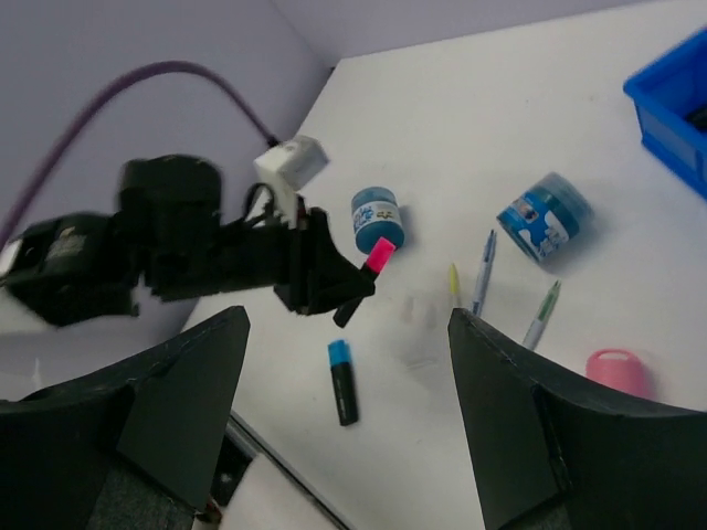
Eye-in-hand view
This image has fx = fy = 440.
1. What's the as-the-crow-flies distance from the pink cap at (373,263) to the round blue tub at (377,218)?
12.3 cm
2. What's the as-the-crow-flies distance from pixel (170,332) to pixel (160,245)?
61.2 cm
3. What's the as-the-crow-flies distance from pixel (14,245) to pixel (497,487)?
37.6 cm
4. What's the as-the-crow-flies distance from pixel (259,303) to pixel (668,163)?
57.9 cm
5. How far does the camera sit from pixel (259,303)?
71.6 cm
